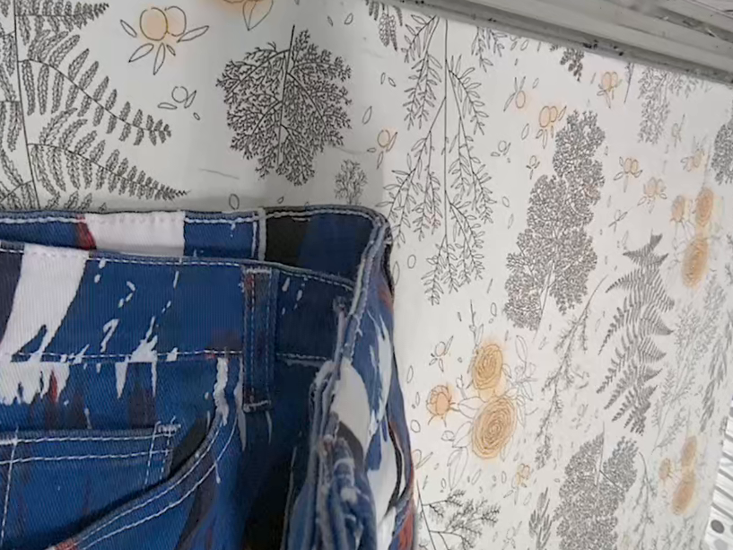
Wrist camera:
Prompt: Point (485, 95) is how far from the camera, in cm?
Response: 32.4 centimeters

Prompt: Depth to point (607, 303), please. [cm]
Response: 43.9 centimeters

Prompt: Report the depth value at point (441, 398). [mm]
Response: 351 millimeters

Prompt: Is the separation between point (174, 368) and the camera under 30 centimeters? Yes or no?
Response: Yes

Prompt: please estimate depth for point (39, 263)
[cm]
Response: 20.6 centimeters

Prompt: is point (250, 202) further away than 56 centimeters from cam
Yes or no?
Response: No

